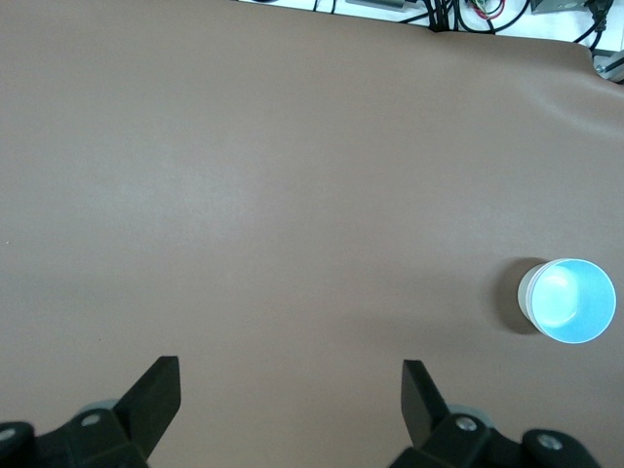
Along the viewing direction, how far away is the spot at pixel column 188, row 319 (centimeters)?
57.8 centimeters.
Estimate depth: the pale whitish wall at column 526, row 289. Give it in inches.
21.5 inches.
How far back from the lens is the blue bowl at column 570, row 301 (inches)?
22.5 inches.
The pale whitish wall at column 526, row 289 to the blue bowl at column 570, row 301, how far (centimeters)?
8.8 centimeters.
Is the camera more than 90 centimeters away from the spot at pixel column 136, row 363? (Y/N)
N.
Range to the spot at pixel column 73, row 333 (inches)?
22.7 inches.
